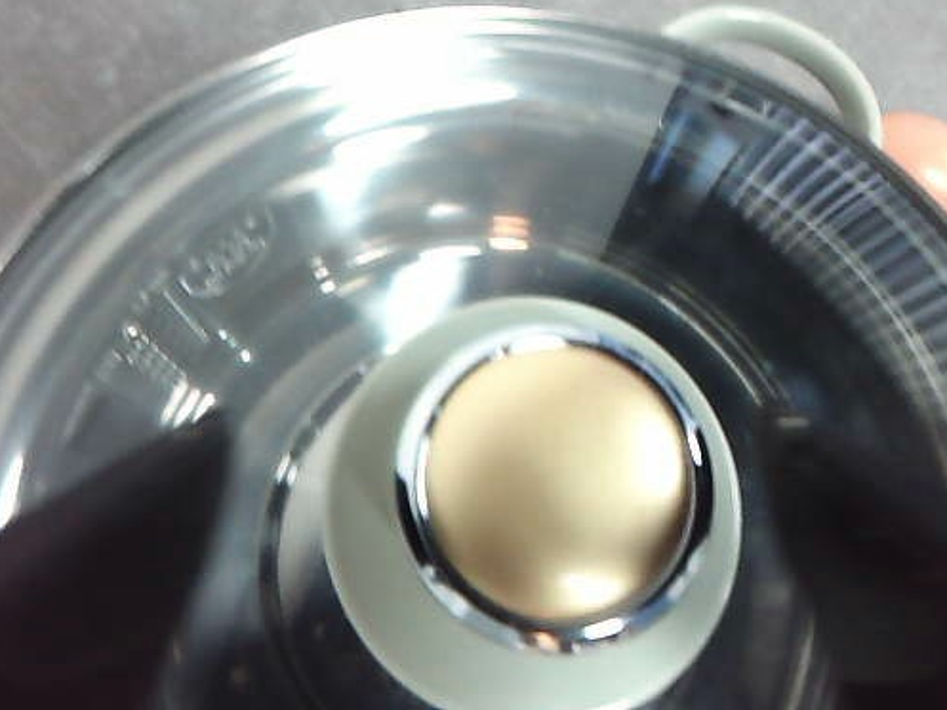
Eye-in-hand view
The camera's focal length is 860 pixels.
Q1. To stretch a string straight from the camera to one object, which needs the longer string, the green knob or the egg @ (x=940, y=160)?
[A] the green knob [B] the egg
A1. [B]

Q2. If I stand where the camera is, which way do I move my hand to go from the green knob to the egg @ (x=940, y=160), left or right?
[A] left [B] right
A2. [B]

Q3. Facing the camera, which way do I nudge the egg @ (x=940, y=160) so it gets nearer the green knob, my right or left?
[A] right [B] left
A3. [A]

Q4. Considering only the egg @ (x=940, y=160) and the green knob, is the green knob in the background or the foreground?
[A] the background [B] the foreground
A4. [B]

